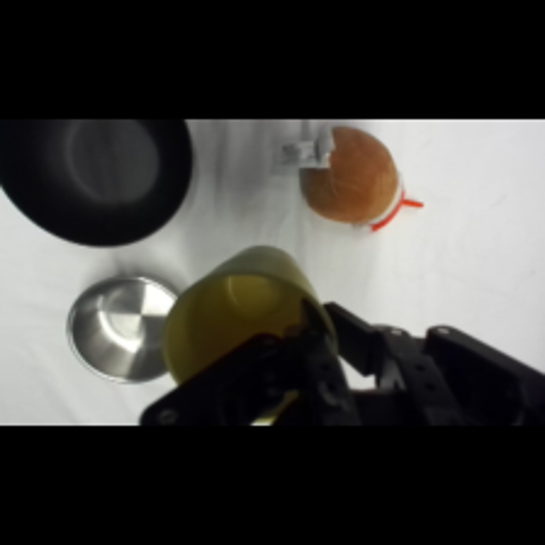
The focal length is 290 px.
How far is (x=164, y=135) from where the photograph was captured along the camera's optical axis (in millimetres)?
319

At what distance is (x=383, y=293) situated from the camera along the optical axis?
42.7 cm

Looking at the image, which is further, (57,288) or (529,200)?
(529,200)

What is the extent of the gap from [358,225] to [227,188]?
168mm

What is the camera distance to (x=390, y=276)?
42.1cm

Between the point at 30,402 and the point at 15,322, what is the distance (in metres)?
0.116

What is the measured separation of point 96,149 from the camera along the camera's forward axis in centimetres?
32.1

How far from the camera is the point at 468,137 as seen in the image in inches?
15.34

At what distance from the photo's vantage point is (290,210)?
1.235 feet

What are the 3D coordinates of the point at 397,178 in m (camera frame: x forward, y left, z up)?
(0.326, -0.138, 0.108)

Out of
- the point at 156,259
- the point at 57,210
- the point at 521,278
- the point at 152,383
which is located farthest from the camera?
the point at 521,278

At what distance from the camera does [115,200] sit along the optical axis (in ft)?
1.107

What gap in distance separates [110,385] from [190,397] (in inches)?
15.35

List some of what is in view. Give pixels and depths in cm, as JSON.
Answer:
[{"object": "black bowl", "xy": [100, 176], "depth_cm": 32.9}, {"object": "metal bowl", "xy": [122, 324], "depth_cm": 38.0}, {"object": "yellow cup", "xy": [234, 317], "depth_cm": 20.6}]

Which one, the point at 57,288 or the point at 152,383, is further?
the point at 152,383

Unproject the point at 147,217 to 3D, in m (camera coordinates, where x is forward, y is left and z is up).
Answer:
(0.323, 0.139, 0.064)

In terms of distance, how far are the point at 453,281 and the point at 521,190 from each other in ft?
0.517

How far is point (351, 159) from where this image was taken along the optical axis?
295 mm
